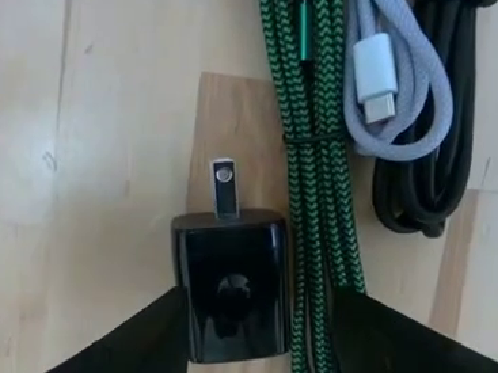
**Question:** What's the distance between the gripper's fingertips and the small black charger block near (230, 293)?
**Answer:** Around 1.2 cm

